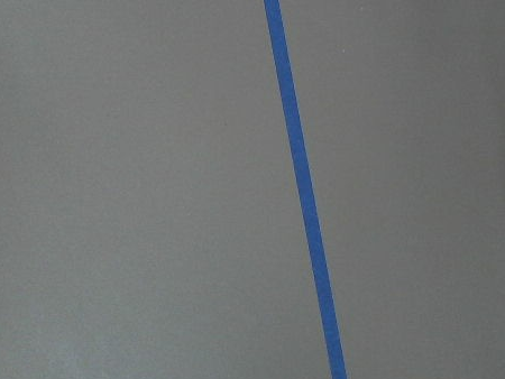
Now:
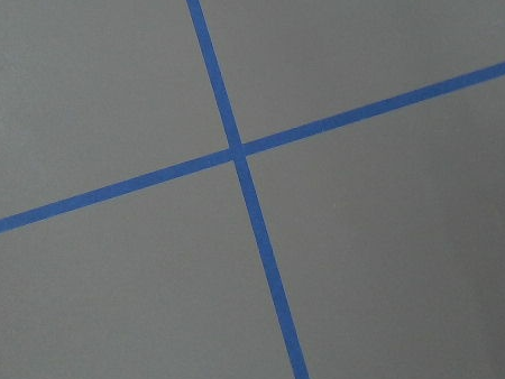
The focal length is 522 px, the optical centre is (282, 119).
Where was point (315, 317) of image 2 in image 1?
[324, 124]
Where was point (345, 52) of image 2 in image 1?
out of view
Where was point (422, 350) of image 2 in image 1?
[430, 168]
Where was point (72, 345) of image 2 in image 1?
[61, 124]
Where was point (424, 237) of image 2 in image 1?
[453, 54]
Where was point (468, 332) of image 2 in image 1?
[481, 156]
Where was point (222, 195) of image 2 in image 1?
out of view
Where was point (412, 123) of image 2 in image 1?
out of view
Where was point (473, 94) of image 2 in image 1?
out of view
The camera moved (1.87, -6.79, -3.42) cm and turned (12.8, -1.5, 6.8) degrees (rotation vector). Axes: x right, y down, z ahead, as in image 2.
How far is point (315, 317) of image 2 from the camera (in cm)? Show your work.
Same point in image 1: (324, 124)
Lens distortion: small
Corrected for the turn = (324, 124) rotated by (-12.8, 1.5, -6.8) degrees = (346, 237)
Shift in y = 237 − 317 = -80 px
Pixels from centre = 237 − 119 = 118 px
Depth = (focal length × move down − pixels from centre × move ahead) ÷ shift = (522 × (-6.79) − 118 × (-3.42)) ÷ (-80) = (-3544.38 − (-403.56)) ÷ (-80) = -3140.82 ÷ (-80) = 39.3 cm
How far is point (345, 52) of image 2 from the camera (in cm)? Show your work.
Same point in image 1: out of view, so can't triangulate
Depth ≈ 41.9 cm
